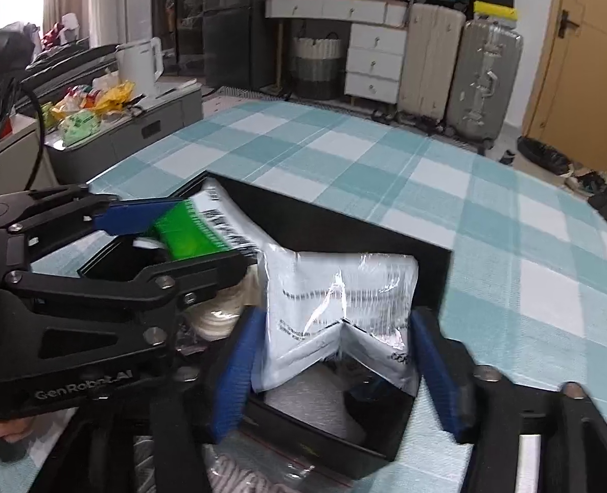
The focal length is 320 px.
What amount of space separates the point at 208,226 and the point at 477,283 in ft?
0.71

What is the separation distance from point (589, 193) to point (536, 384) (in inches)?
70.41

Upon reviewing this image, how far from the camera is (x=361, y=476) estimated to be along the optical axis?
0.12 m

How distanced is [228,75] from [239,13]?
51.7 centimetres

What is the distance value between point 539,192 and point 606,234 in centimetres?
13.0

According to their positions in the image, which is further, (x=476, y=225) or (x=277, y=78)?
(x=277, y=78)

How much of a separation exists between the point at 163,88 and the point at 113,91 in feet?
1.01

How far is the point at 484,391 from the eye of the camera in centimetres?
6.5

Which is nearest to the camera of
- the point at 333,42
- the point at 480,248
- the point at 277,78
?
the point at 480,248

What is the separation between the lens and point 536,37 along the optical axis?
1.26m

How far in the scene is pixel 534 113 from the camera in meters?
1.58

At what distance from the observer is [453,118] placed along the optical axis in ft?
5.11

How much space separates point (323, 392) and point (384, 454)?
2.69 inches

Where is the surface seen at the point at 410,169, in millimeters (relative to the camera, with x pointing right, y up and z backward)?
(137, 99, -380)

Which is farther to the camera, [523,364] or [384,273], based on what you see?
[523,364]

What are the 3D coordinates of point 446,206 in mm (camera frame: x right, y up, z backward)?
(159, 44, -322)

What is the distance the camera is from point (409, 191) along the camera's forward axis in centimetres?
34.1

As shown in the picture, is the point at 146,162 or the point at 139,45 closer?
the point at 146,162

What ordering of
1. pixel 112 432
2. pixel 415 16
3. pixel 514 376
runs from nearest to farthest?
pixel 112 432 < pixel 514 376 < pixel 415 16

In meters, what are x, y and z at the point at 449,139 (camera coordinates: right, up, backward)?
(0.826, 0.611, -1.578)

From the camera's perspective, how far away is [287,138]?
0.44m

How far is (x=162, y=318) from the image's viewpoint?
0.10 meters

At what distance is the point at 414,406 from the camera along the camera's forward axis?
9.9cm
